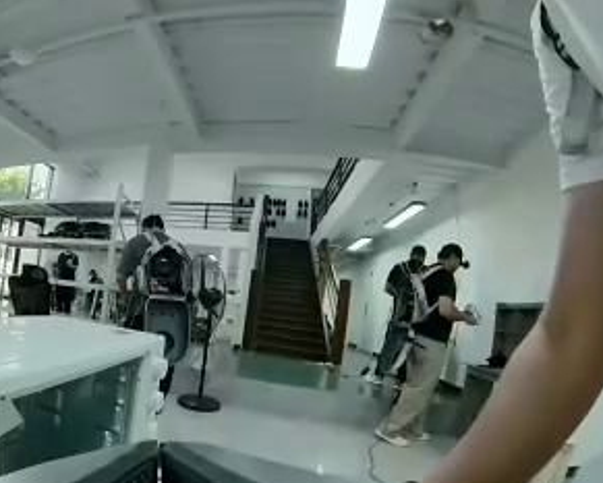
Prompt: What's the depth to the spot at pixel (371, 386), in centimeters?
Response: 418.8 cm

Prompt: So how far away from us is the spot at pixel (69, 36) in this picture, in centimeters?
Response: 176.9 cm

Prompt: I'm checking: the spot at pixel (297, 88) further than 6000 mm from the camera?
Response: no

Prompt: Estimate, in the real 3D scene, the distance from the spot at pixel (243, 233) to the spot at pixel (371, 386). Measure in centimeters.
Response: 285.9 cm

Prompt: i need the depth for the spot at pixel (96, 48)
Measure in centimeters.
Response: 198.7 cm

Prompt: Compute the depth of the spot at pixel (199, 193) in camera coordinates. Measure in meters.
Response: 4.705 m

